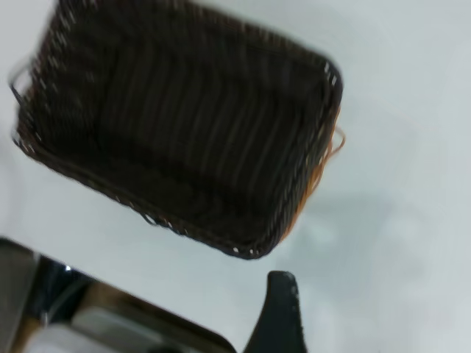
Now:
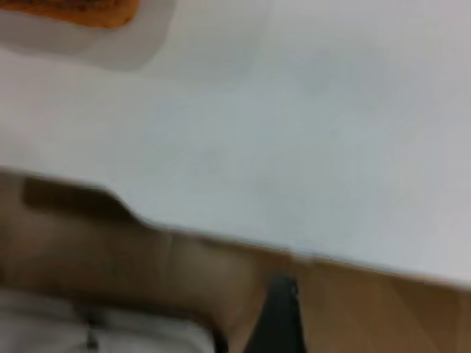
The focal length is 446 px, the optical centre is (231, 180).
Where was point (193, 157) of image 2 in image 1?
hidden
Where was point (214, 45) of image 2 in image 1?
[324, 232]
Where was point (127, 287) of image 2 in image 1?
out of view
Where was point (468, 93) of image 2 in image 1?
out of view
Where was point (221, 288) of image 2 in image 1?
out of view
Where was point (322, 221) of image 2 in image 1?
out of view
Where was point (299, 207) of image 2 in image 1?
out of view
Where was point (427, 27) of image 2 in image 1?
out of view
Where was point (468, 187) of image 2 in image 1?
out of view
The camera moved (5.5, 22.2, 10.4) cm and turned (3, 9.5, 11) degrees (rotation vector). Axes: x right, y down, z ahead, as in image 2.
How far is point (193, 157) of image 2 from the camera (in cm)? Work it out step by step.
Same point in image 1: hidden, so can't triangulate
Estimated depth ≈ 46.0 cm
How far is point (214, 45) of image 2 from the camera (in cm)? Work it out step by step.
Same point in image 1: (324, 232)
Lens distortion: small
Without the rotation = (324, 232) rotated by (-3, -9.5, -11) degrees = (260, 243)
Disparity in y = 243 - 45 = 198 px
Pixels from centre = 243 - 180 = 63 px
Depth = (focal length · move down - pixels from centre · move ahead) / disparity = (446 · 22.2 - 63 · 10.4) / 198 = (9901.2 - 655.2) / 198 = 9246 / 198 = 46.7 cm
